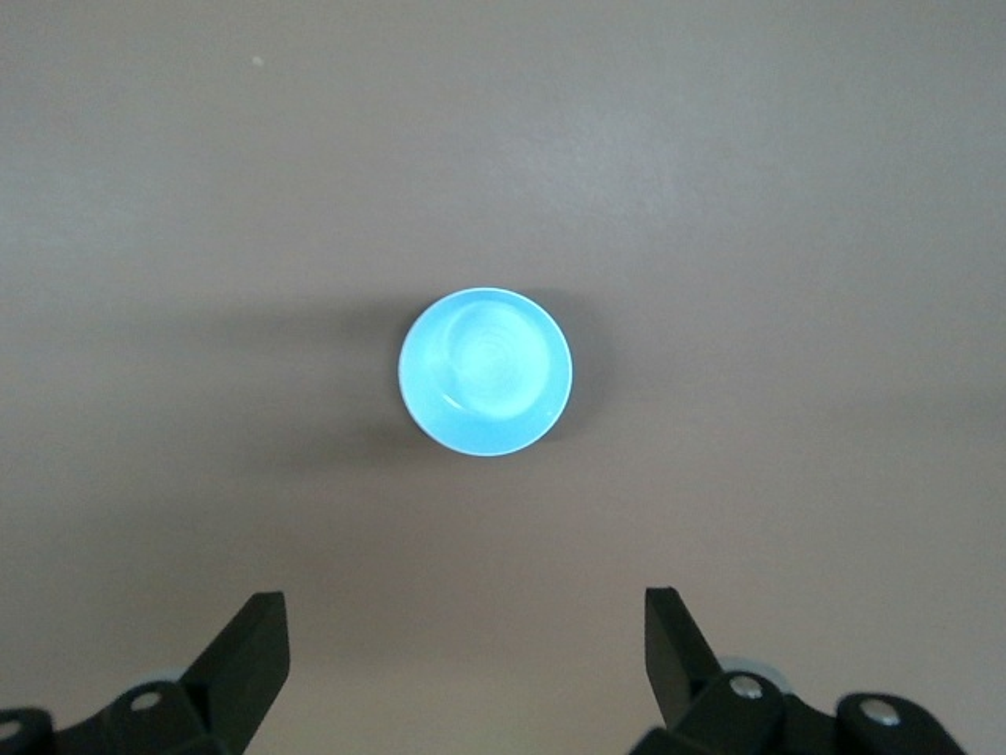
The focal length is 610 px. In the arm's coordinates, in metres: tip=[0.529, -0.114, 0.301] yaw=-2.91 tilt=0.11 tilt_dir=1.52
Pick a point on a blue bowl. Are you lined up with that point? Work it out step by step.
Blue bowl: pixel (484, 371)
Spot straight below the gripper: (500, 369)
Gap right in the picture ~ -0.012 m
Gap up in the picture ~ -0.002 m
Picture right, in the arm's axes = (cos(yaw), sin(yaw)) = (cos(-2.91), sin(-2.91)) = (-0.973, -0.230)
Picture up, in the arm's axes = (-sin(yaw), cos(yaw)) = (0.230, -0.973)
Move = gap right * picture right + gap up * picture up = -0.012 * (-0.973, -0.230) + (-0.002) * (0.230, -0.973) = (0.011, 0.005) m
Target = tip + move = (0.529, -0.114) + (0.011, 0.005) = (0.540, -0.109) m
Length of the move = sqrt(0.011**2 + 0.005**2) = 0.012 m
Lined up (within 0.02 m)? 0.012 < 0.02, so yes
